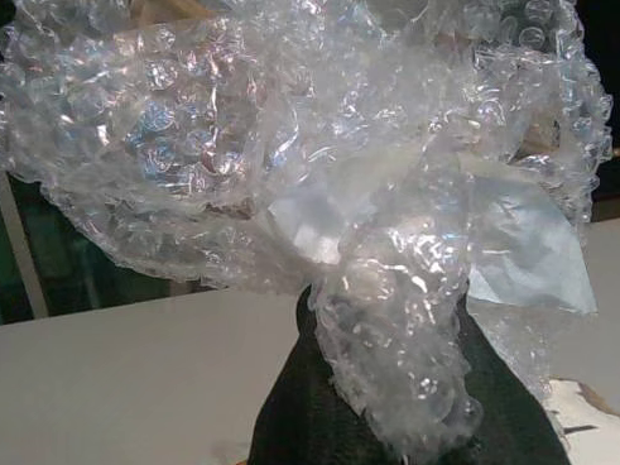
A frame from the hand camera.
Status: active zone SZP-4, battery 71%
**Give me the range from the camera to pixel (92, 49).**
11.1 cm

**If I'm looking through this camera, how far away is pixel (119, 247)?**
11.1 cm

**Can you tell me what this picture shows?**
A big bundle of clear bubble wrap fills the upper part of the view, with a piece hanging down over a dark, tapered object above a pale surface.

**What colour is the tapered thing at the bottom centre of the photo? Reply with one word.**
Black

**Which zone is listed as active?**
Zone SZP-4

**Depth reading at pixel (14, 240)?**
122.2 cm

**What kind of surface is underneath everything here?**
It is a plain, pale, flat surface, like a tabletop.

**From the camera, how far is the wrap at pixel (301, 139)?**
9.6 cm

